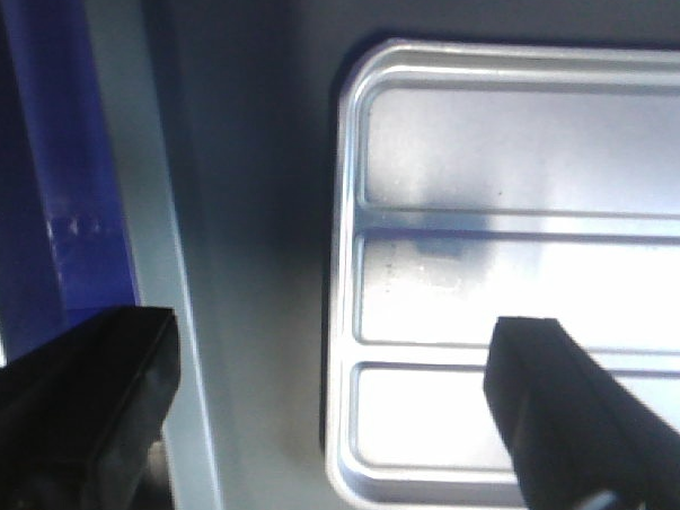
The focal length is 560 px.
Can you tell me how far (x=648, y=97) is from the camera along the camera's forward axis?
0.141 metres

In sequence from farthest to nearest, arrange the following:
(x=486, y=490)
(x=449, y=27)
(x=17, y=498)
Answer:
(x=486, y=490), (x=449, y=27), (x=17, y=498)

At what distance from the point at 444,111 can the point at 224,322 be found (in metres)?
0.087

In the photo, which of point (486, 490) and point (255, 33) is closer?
point (255, 33)

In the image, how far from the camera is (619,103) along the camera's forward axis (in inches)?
5.54

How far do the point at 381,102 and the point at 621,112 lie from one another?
60 mm

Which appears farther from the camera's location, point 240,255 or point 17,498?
point 240,255

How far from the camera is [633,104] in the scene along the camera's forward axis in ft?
0.462

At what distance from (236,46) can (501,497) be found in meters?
0.157

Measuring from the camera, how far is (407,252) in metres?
0.154

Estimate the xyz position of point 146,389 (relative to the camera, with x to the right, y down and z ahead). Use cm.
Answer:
(-3.2, 2.2, 9.1)

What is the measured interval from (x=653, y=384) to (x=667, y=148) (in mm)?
70

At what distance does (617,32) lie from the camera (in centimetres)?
13.2

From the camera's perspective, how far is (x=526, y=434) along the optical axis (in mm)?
95

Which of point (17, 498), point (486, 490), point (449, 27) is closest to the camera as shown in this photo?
point (17, 498)

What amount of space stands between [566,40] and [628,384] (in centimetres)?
10.1

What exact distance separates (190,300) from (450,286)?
7.5 centimetres

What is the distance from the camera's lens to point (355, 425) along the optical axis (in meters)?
0.174

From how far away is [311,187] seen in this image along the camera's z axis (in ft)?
0.487

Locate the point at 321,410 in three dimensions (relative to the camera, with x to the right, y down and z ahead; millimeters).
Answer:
(-6, 49, 178)

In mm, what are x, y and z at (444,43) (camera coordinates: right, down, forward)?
(25, -50, 130)

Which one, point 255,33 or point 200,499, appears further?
point 200,499

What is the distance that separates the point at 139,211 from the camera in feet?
0.481
